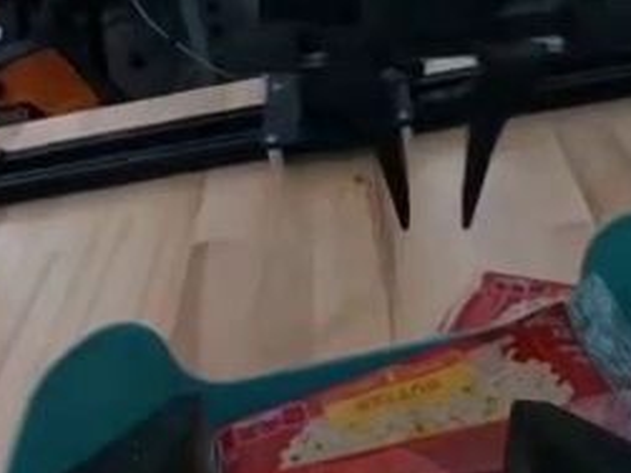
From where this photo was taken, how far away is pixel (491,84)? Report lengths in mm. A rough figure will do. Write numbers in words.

Three hundred sixty-three millimetres

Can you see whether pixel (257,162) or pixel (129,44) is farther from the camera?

Pixel (129,44)

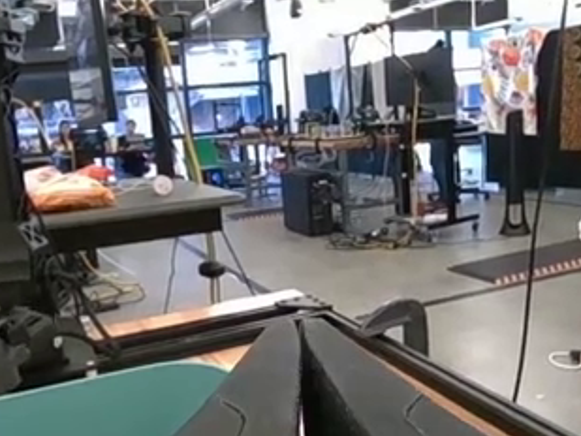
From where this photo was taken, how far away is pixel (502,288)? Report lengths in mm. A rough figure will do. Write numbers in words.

Three thousand four hundred thirteen millimetres

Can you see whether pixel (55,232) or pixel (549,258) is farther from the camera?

Pixel (549,258)

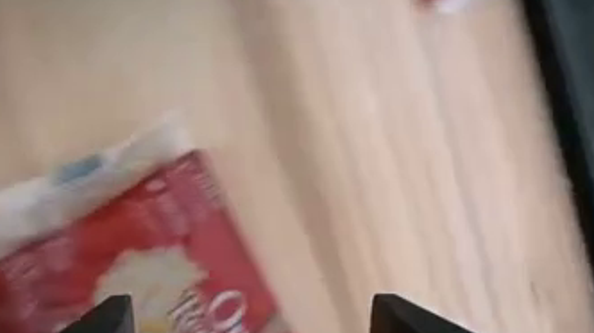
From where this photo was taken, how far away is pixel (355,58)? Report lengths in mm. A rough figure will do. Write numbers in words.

Three hundred twenty-eight millimetres

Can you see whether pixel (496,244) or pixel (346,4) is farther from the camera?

Pixel (496,244)

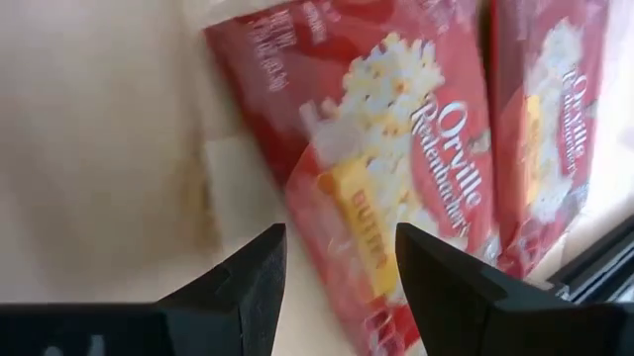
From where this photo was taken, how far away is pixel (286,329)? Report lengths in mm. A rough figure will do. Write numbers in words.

One hundred twenty-six millimetres

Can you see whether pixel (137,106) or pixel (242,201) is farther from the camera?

Pixel (242,201)

